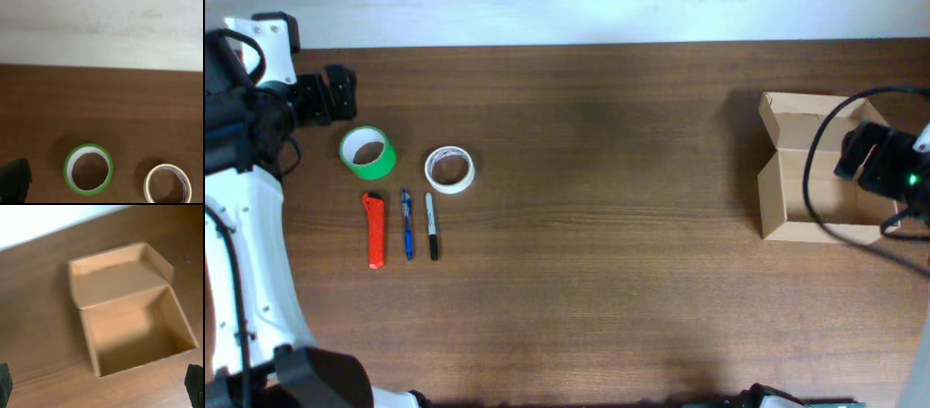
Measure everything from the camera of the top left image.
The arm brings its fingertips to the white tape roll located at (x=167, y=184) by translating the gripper 0.096 metres right, 0.247 metres down and 0.193 metres forward.
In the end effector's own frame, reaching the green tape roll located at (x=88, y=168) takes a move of 0.068 metres left, 0.220 metres down and 0.210 metres forward.
